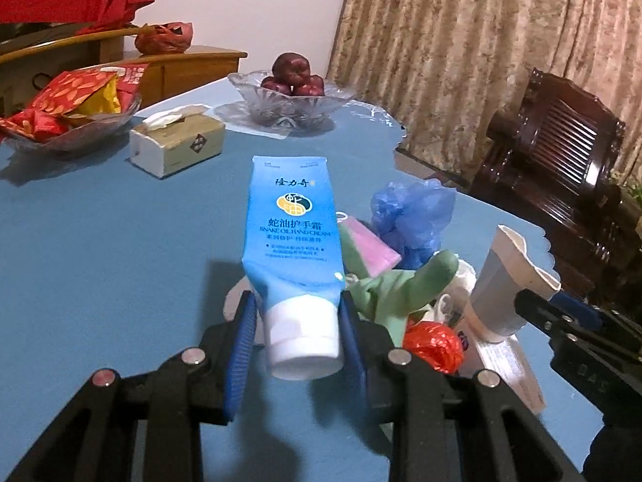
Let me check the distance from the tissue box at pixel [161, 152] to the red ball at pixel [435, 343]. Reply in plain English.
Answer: Measured in 3D, the distance from the tissue box at pixel [161, 152] to the red ball at pixel [435, 343] is 35.4 cm.
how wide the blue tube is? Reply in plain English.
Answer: From the image, the width of the blue tube is estimated at 4.2 cm.
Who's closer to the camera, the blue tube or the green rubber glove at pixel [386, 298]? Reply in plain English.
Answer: Between the green rubber glove at pixel [386, 298] and the blue tube, the nearer to the camera turns out to be the blue tube.
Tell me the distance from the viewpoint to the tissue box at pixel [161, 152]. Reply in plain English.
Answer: The tissue box at pixel [161, 152] appears at a camera distance of 34.4 cm.
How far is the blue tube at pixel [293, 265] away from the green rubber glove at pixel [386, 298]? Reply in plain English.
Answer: The blue tube at pixel [293, 265] and the green rubber glove at pixel [386, 298] sit about 7.8 cm from each other.
